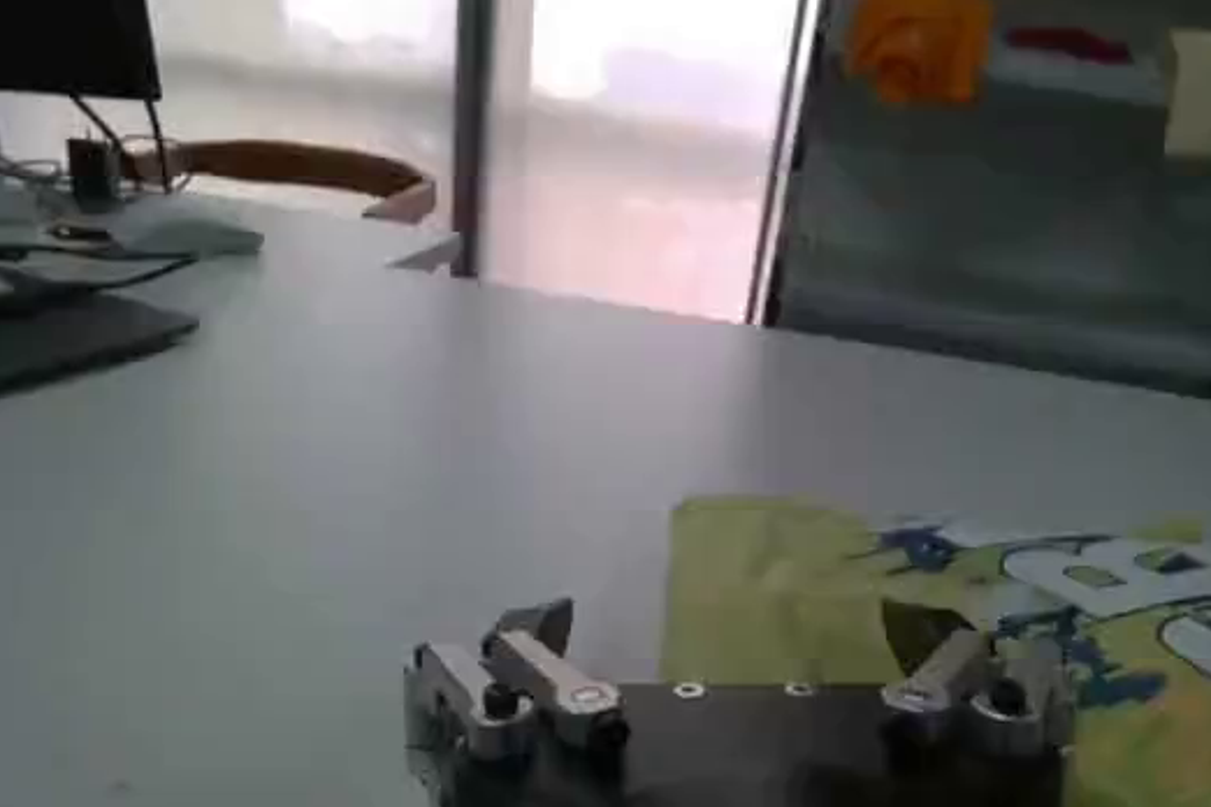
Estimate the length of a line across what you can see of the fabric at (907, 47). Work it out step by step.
Physical size ≈ 18.2 cm
Edge pixels: (850, 47), (987, 47)
Size in pixels = 987 − 850 = 137 px
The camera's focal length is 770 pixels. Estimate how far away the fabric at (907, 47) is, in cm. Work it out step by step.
Depth = focal length × physical size ÷ size in pixels = 770 × 18.2 ÷ 137 = 102.3 cm
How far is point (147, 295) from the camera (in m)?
0.492
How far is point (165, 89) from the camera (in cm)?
173.8
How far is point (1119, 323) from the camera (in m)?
1.237
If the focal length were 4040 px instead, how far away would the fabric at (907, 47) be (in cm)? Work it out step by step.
Depth = focal length × physical size ÷ size in pixels = 4040 × 18.2 ÷ 137 = 536.7 cm
